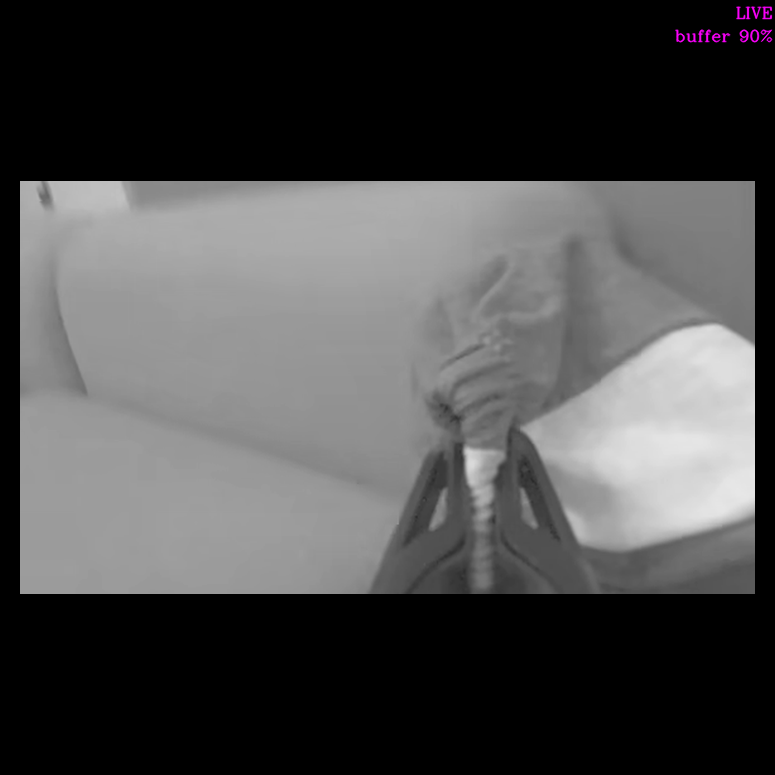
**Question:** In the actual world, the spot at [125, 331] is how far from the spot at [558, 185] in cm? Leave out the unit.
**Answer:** 83.4

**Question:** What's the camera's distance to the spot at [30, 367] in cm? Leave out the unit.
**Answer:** 154.0

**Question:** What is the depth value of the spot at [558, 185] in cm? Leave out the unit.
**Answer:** 69.0

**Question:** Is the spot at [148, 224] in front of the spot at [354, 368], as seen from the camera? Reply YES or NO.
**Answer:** NO

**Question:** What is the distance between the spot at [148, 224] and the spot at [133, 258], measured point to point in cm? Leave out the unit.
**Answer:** 6.4

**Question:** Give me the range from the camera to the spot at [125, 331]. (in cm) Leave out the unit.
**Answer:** 118.5

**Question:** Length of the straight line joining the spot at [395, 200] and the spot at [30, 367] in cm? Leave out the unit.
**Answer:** 118.4

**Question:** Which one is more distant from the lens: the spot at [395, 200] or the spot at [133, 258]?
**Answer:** spot at [133, 258]

